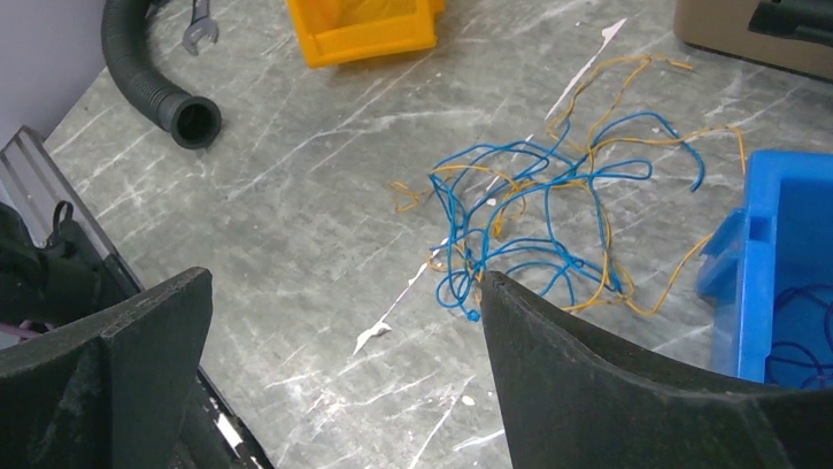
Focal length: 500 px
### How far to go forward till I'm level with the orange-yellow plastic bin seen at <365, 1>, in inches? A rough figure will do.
Still 16 in.

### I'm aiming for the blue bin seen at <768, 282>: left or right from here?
Right.

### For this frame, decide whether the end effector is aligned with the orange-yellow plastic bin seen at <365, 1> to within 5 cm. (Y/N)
N

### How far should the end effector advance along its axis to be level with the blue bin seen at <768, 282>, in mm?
Still 28 mm.

